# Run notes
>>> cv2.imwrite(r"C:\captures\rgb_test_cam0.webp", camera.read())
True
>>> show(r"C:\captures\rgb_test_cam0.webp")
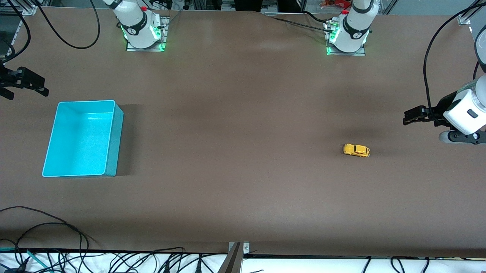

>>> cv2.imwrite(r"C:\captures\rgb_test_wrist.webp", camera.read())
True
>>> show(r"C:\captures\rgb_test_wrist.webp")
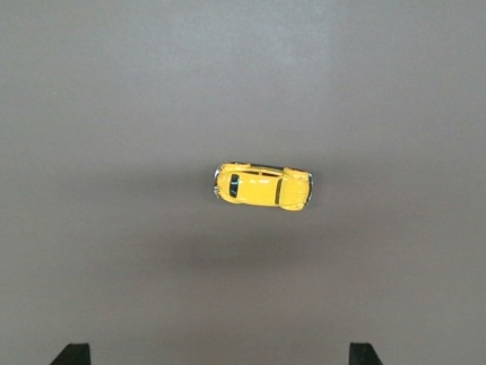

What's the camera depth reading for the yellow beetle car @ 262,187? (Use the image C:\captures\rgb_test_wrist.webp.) ~48.6 centimetres
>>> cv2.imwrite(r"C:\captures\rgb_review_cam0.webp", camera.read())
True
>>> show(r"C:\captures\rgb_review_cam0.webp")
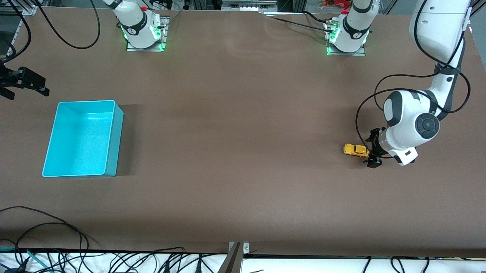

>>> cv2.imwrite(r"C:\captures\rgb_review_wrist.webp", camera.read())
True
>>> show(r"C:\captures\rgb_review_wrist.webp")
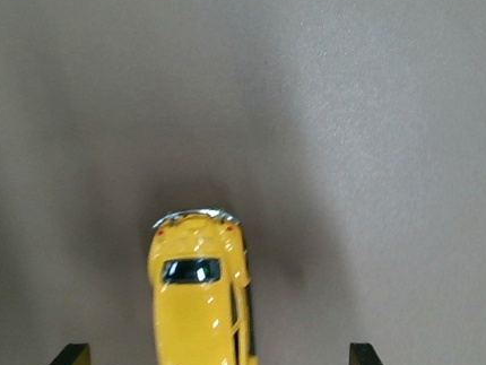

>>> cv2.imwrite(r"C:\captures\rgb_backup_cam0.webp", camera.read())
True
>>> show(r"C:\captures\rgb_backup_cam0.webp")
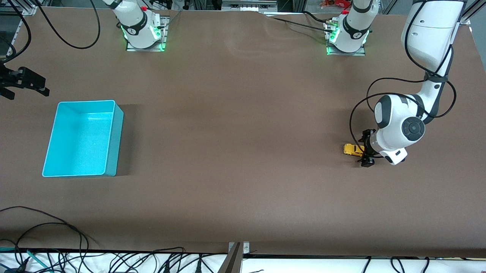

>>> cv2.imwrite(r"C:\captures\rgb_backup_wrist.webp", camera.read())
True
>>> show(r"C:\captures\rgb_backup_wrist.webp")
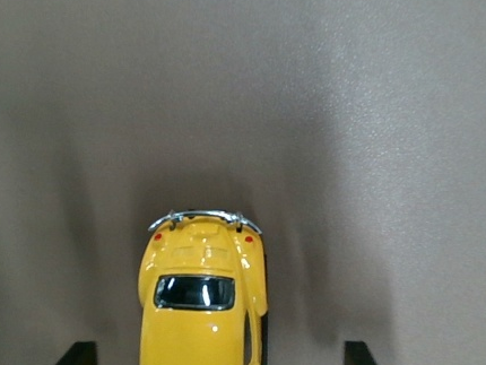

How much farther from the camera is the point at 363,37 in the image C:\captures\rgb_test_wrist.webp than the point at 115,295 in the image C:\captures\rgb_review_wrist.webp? 25.6 centimetres
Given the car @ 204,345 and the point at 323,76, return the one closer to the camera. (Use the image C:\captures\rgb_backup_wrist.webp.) the car @ 204,345
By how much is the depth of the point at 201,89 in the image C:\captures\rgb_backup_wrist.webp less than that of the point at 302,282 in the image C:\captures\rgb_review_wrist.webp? 5.7 centimetres
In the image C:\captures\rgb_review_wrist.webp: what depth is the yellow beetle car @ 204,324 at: ~19.1 centimetres
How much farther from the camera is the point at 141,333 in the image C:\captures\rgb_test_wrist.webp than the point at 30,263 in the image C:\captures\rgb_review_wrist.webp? 32.7 centimetres
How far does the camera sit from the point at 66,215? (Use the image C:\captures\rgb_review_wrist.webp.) ~22.3 centimetres
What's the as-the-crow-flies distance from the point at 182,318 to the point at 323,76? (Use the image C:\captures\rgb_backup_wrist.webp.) ~9.6 centimetres
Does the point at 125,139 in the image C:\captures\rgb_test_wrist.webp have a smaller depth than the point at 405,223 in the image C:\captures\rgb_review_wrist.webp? no
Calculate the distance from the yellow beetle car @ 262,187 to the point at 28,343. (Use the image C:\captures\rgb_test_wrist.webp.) ~36.4 centimetres
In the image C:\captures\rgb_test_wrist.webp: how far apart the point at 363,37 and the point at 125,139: ~29.1 centimetres
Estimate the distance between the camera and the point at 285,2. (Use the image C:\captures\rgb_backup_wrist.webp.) ~15.5 centimetres
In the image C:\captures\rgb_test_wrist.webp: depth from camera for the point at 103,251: ~53.4 centimetres
